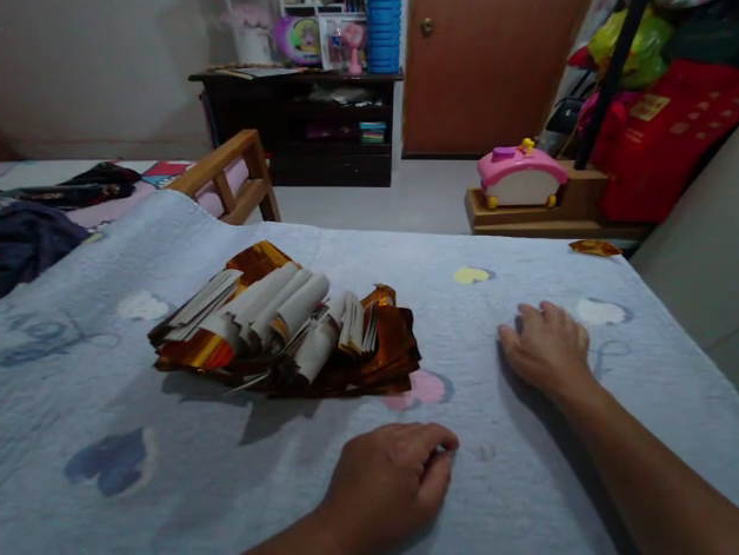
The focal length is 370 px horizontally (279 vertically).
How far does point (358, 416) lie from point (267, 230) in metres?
0.46

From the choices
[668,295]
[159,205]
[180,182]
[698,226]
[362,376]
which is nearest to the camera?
[362,376]

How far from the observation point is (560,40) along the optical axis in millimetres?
1753

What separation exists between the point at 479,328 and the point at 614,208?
845mm

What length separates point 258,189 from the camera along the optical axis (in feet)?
3.43

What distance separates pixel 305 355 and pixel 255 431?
116mm

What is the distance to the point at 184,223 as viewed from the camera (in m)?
0.63

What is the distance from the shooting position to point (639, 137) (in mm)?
881

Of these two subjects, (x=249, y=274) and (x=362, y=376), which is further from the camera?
(x=249, y=274)

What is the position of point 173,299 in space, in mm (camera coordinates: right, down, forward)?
(-290, 41, 552)

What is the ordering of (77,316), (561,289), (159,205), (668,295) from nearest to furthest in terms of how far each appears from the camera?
(77,316) < (561,289) < (159,205) < (668,295)

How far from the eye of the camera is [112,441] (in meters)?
0.37

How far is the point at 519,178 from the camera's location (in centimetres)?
102.5

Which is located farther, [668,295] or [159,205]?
[668,295]

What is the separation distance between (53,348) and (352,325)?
0.33 m

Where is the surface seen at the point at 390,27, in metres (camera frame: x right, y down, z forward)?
(0.080, -1.294, 1.292)

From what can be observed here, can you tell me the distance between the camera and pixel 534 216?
43.76 inches

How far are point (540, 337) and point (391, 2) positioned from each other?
168.4cm

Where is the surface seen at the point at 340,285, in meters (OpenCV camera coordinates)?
(-0.042, 0.015, 0.536)

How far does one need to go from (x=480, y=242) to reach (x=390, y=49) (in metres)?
1.38

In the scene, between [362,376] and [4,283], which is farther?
[4,283]

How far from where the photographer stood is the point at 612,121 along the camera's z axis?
2.962 ft

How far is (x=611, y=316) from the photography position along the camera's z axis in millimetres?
490
